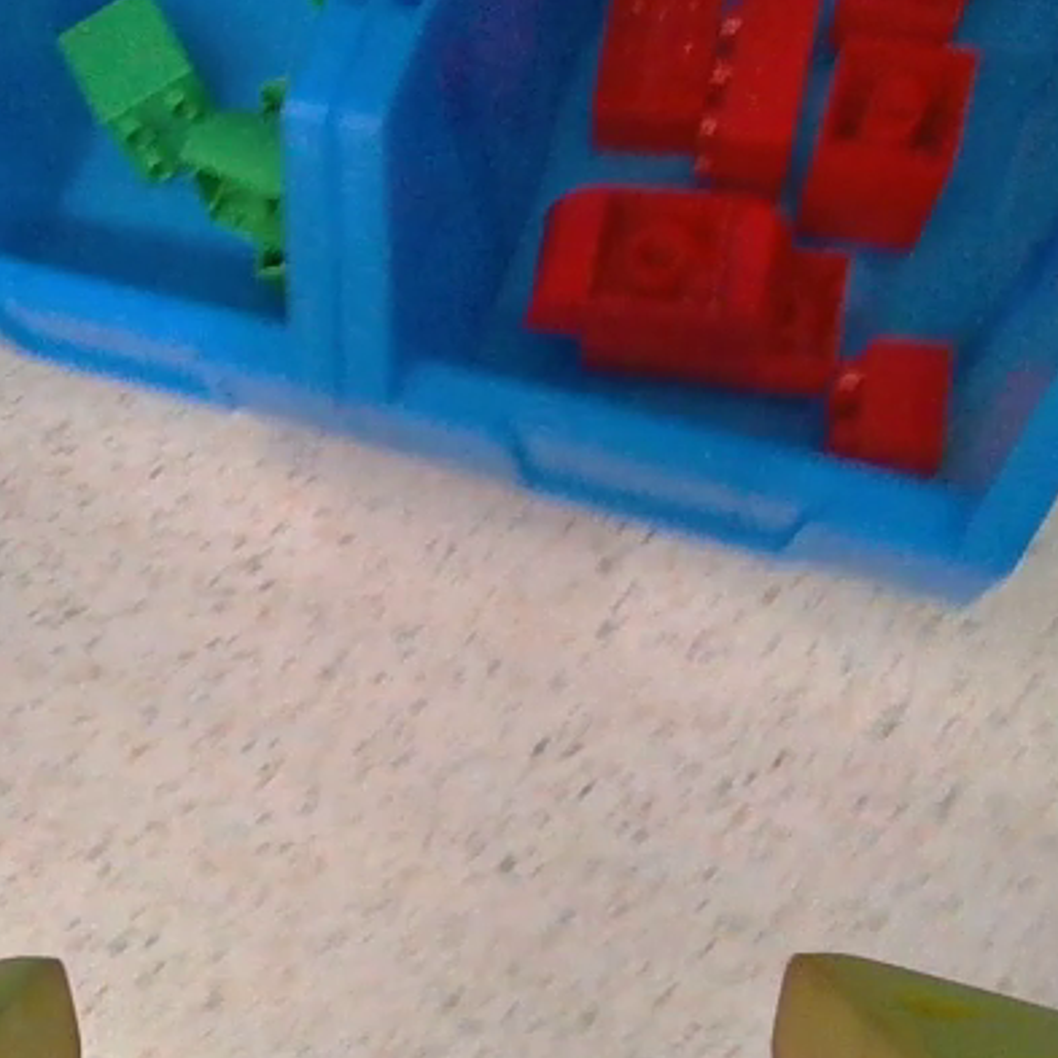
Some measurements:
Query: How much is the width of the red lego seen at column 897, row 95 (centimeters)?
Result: roughly 3.2 cm
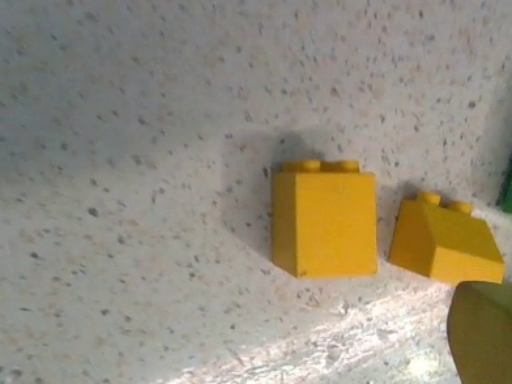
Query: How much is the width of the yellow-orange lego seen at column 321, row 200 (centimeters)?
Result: roughly 4.0 cm
